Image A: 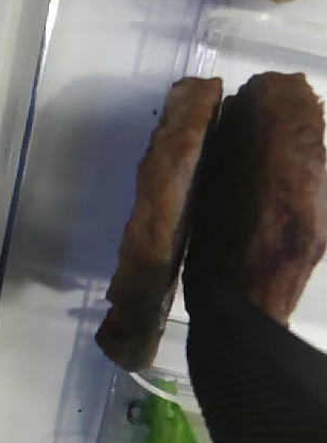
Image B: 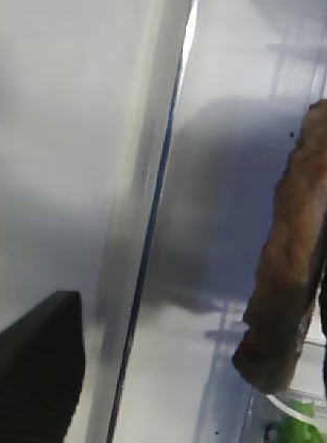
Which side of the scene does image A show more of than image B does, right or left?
right
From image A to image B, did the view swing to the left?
yes
